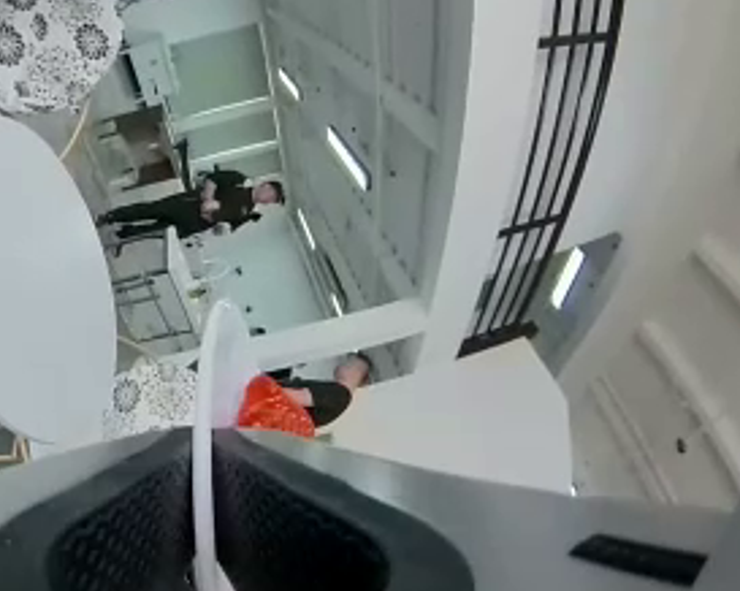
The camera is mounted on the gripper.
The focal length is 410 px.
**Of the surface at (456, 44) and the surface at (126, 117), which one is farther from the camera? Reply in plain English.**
The surface at (126, 117), by depth.

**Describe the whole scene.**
The view is tilted sideways and shows a large white indoor space with long ceiling lights and an upper level. Two people in dark clothes are in the room, one of them standing further back near some tables. Dark textured gripper parts fill the bottom edge, with a shiny red item just beyond them.

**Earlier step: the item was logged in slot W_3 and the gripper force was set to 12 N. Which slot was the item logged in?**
The item was logged in slot W_3.

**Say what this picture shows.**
A sideways view from a gripper camera of a bright white room with two people, some tables and a shiny red item near the gripper.

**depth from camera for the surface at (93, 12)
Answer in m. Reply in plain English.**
Estimated at 0.61 m.

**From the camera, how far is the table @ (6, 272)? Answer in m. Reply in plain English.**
0.36 m.

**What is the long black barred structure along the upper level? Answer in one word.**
Railing

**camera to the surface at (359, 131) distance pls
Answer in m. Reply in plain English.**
That's 4.41 m.

